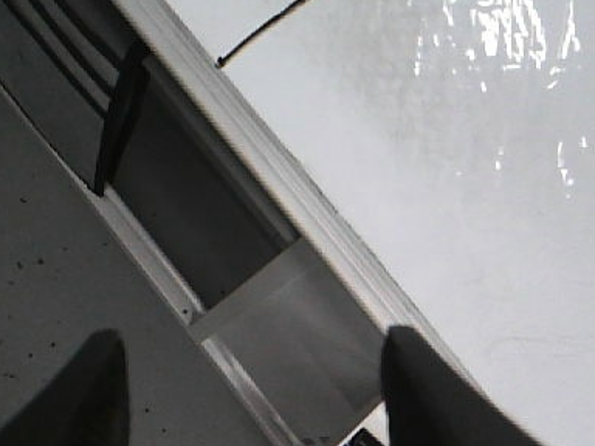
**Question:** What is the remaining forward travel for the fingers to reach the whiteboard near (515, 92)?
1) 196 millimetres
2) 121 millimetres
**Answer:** 1)

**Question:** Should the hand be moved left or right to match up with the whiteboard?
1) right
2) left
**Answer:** 1)

